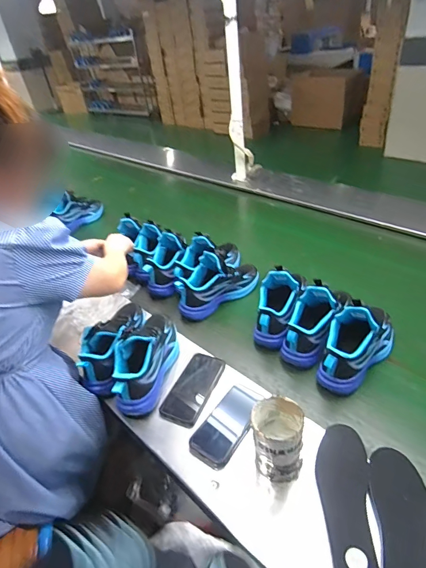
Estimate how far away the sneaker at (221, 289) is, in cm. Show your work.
Edge pixels: (179, 311), (256, 268)
Actual span parallel to the image plane ~ 23.6 cm
Span in the image = sqrt((256 - 179)**2 + (311 - 268)**2) = 88 px
Focal length ~ 360 px
Depth = focal length * actual span / span in the image = 360 * 23.6 / 88 = 96.5 cm
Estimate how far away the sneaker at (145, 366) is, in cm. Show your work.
Edge pixels: (162, 316), (120, 413)
Actual span parallel to the image plane ~ 22.6 cm
Span in the image = sqrt((162 - 120)**2 + (413 - 316)**2) = 106 px
Depth = focal length * actual span / span in the image = 360 * 22.6 / 106 = 76.8 cm
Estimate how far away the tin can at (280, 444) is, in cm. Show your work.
Edge pixels: (278, 395), (278, 483)
Actual span parallel to the image plane ~ 14.5 cm
Span in the image = 483 - 395 = 88 px
Depth = focal length * actual span / span in the image = 360 * 14.5 / 88 = 59.3 cm
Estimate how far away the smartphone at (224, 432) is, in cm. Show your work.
Edge pixels: (251, 391), (204, 462)
Actual span parallel to the image plane ~ 15.8 cm
Span in the image = sqrt((251 - 204)**2 + (462 - 391)**2) = 85 px
Depth = focal length * actual span / span in the image = 360 * 15.8 / 85 = 66.9 cm
